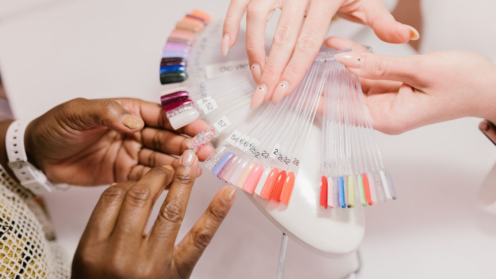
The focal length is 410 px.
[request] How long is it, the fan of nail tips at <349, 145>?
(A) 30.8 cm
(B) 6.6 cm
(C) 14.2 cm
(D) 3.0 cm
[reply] (C) 14.2 cm
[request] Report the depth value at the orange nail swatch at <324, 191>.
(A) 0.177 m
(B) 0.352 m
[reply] (B) 0.352 m
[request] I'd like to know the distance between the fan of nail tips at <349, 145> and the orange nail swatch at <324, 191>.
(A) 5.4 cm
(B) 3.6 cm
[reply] (A) 5.4 cm
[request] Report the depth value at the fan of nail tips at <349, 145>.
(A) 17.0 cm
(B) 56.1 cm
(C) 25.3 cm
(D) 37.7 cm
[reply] (D) 37.7 cm
